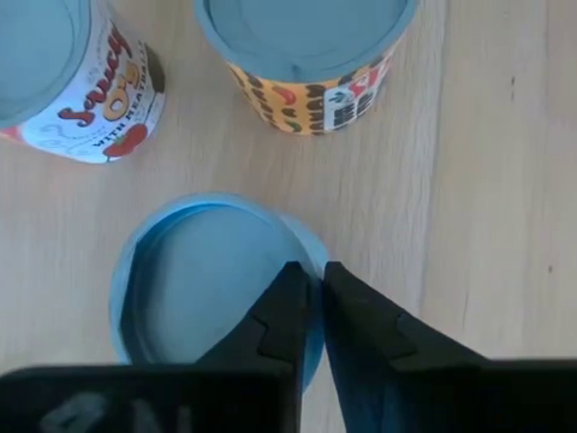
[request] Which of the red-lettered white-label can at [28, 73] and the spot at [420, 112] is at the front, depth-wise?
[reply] In this photo, of the red-lettered white-label can at [28, 73] and the spot at [420, 112], the one closer to the camera is the red-lettered white-label can at [28, 73].
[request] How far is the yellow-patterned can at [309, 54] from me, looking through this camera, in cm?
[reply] From where the picture was taken, the yellow-patterned can at [309, 54] is about 10.9cm away.
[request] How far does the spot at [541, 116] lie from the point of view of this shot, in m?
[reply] The camera is separated from the spot at [541, 116] by 0.193m.
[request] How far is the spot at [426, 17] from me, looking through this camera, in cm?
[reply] The range from the camera to the spot at [426, 17] is 15.8cm.
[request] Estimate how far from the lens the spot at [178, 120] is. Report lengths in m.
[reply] Along the camera's viewing axis, the spot at [178, 120] is 0.169m out.
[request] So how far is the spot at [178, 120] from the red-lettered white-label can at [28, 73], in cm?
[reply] The actual distance between the spot at [178, 120] and the red-lettered white-label can at [28, 73] is close to 6.1cm.
